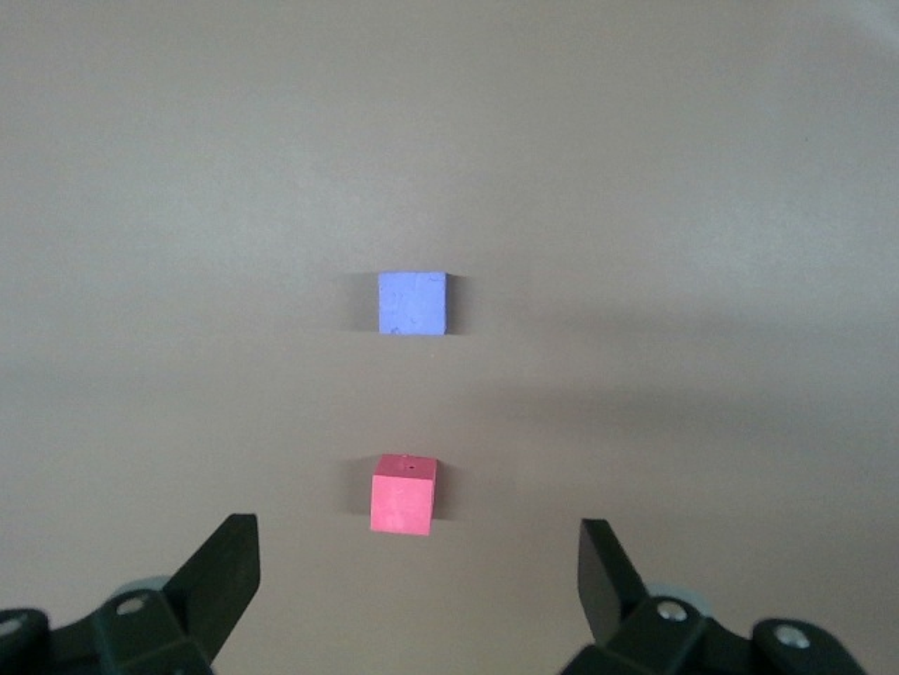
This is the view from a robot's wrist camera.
I need the approach-axis distance from the fingertips to the pinkish-red cube near (403, 478).
Options: 228 millimeters | 586 millimeters | 365 millimeters
=> 365 millimeters
what sideways move puts the gripper in line with the pinkish-red cube near (403, 478)?
Options: right: 40 millimeters | left: 40 millimeters
=> left: 40 millimeters
Where does the purple-blue cube near (410, 296) sit, left or right, with respect to the gripper?
Options: left | right
=> left
How much approach distance remains between the fingertips and the purple-blue cube near (410, 296)?
Options: 176 millimeters | 87 millimeters | 712 millimeters | 354 millimeters
=> 354 millimeters
Along the gripper frame's vertical axis, how far is the purple-blue cube near (410, 296) from where the gripper points?
Options: up: 76 millimeters | down: 76 millimeters
=> up: 76 millimeters
